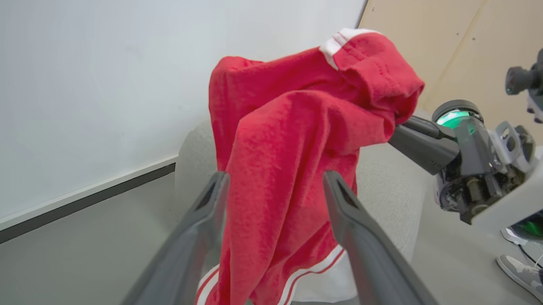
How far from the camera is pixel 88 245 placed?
0.61m

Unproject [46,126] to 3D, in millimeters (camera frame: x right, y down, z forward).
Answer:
(-506, -59, 501)

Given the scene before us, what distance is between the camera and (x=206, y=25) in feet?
2.33

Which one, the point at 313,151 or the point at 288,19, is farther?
the point at 288,19

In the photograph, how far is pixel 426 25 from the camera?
1063mm

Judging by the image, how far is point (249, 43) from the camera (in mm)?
886

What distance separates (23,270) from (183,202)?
0.42m

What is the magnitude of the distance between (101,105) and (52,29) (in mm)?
185

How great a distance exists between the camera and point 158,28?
1.982ft

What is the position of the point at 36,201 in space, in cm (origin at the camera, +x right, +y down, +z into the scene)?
(-58.3, 12.1, 54.3)

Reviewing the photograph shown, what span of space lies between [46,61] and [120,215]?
1.561 ft

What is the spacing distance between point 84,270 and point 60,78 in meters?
0.47

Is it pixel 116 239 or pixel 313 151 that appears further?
pixel 116 239

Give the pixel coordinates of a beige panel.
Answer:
(470, 36)

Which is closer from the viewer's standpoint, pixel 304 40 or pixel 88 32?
pixel 88 32

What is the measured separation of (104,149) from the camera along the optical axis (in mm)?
629

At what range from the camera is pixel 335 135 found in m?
0.15

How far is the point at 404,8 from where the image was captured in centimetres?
112.1
